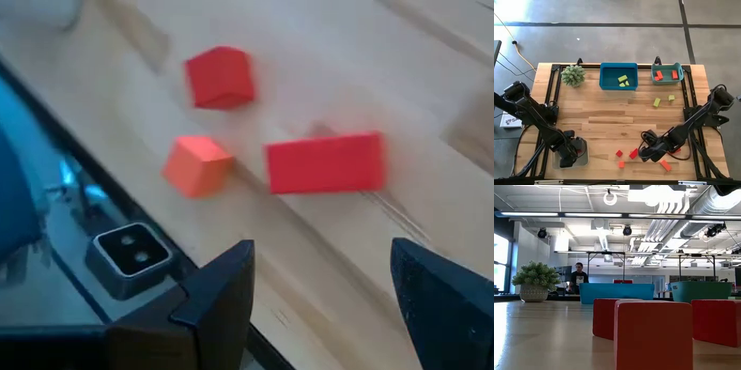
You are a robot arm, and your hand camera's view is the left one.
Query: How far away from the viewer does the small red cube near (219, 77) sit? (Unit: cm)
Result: It's 19.9 cm away.
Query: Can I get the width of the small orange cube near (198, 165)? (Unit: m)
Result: Maybe 0.043 m.
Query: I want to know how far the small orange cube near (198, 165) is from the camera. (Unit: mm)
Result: 220 mm from the camera.
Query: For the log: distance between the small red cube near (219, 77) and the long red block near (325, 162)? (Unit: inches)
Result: It's about 3.1 in.
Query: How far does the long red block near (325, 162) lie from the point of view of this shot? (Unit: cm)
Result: Looks like 18.2 cm.
